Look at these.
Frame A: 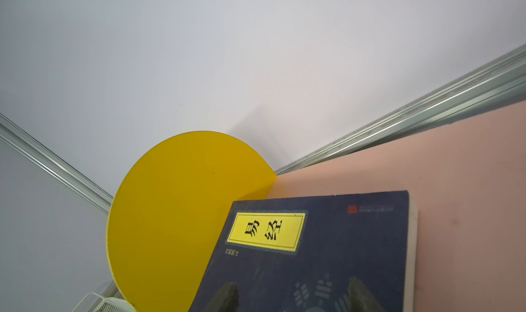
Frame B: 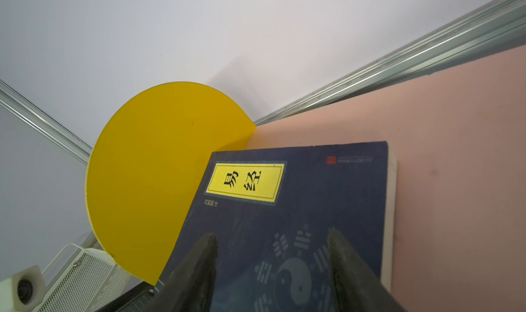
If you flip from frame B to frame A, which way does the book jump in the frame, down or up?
down
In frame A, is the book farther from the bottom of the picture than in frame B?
no
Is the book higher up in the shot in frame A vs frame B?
no
